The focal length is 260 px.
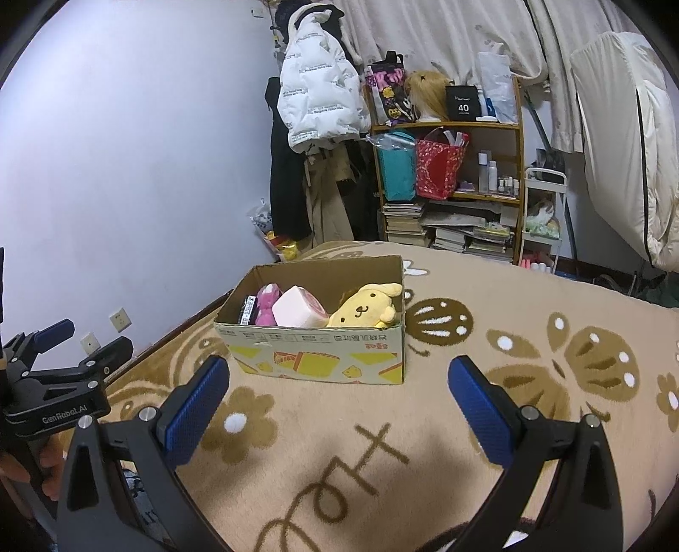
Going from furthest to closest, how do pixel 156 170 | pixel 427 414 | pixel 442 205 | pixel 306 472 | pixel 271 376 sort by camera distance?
pixel 442 205 > pixel 156 170 > pixel 271 376 > pixel 427 414 > pixel 306 472

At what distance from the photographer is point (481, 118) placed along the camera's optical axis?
80.1 centimetres

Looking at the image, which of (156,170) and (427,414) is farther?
(156,170)

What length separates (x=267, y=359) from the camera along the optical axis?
1.099ft

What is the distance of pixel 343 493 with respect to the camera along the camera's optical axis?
0.682 feet

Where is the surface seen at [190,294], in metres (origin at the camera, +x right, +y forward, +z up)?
(-0.747, 1.167, -0.061)

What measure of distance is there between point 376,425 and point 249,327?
0.191 metres

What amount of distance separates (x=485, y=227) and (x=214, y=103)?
4.798 feet

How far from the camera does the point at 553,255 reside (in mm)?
982

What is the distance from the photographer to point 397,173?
1.078m

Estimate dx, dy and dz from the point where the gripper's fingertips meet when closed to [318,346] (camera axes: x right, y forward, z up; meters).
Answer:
(-0.024, 0.166, -0.038)

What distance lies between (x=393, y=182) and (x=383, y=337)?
1012 mm

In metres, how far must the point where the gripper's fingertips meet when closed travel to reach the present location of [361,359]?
0.180

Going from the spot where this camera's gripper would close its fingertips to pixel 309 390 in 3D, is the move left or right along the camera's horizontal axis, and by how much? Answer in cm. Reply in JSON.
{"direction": "left", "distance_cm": 4.2}

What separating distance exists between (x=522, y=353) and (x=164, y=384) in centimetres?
59.4

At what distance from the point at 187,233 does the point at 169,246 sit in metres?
0.107

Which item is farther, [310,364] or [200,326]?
[200,326]

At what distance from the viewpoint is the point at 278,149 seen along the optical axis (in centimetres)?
111.0

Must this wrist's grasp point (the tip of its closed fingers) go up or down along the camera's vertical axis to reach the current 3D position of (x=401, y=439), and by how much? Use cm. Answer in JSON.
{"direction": "down", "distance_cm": 14.2}

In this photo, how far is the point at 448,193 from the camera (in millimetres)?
1003

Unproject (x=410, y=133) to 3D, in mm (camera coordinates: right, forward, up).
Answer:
(322, 1018, 669)

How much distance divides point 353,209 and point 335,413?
3.762ft

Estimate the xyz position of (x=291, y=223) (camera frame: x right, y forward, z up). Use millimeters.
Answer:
(-233, 1249, 288)

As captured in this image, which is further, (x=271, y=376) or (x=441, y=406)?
(x=271, y=376)

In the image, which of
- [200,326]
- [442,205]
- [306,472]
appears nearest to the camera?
[306,472]

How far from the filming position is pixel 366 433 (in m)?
0.268

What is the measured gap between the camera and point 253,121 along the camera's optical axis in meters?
1.185
